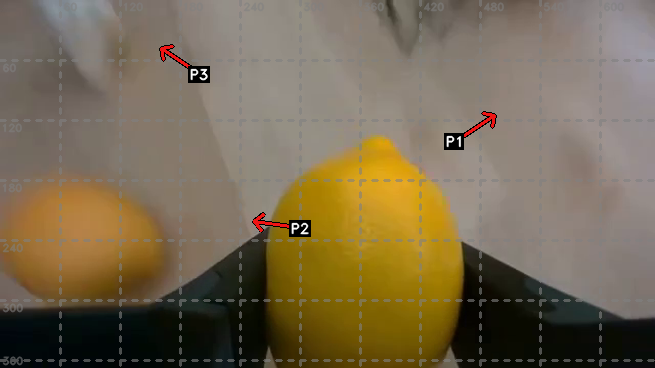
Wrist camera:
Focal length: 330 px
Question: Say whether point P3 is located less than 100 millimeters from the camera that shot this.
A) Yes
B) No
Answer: B

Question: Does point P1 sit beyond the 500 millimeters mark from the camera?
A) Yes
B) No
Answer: B

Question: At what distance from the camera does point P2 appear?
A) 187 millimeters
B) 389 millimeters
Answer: A

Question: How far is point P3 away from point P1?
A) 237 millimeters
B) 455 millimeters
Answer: A

